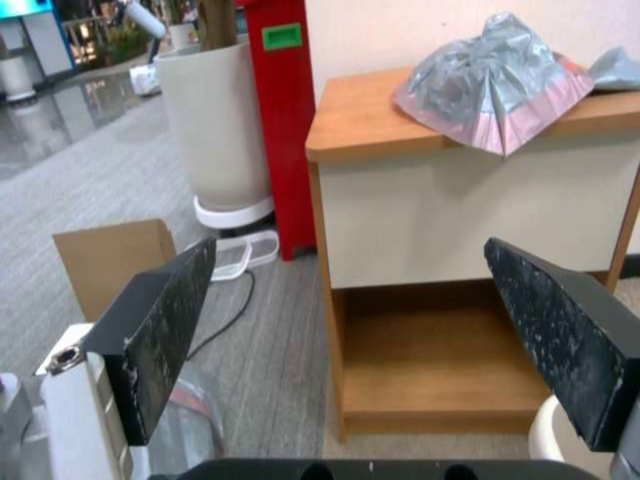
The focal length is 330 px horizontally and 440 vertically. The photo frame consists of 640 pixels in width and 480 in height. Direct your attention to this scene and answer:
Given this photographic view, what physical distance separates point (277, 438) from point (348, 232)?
1.251 feet

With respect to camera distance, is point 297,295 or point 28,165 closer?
point 297,295

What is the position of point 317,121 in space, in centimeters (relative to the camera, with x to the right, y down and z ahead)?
(-0.3, -12.4, 45.8)

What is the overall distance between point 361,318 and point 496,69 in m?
0.48

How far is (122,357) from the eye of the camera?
7.2cm

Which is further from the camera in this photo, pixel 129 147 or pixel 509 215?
pixel 129 147

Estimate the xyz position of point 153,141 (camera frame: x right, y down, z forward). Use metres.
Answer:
(-1.157, -0.513, 2.252)

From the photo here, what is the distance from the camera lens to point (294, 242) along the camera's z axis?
103.3cm

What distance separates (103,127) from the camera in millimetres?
2741

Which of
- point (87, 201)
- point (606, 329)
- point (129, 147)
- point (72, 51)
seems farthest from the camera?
point (72, 51)

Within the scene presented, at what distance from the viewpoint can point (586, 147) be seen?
0.35 meters

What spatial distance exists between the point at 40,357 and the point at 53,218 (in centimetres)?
87.8

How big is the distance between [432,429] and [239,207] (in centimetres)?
78.0

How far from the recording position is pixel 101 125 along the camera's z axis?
2792mm

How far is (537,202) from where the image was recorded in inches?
15.12

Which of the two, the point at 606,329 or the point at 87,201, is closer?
the point at 606,329

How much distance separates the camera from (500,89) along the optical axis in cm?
32.9

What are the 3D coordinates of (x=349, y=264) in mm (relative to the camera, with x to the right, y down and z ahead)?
(40, 26, 451)

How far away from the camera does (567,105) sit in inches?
12.81

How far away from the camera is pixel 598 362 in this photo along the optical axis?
0.07 meters

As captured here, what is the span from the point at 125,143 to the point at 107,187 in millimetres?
700

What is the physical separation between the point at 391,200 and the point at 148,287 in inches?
13.52

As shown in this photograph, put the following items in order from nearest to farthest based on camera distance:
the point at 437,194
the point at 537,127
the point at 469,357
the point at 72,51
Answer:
the point at 537,127, the point at 437,194, the point at 469,357, the point at 72,51
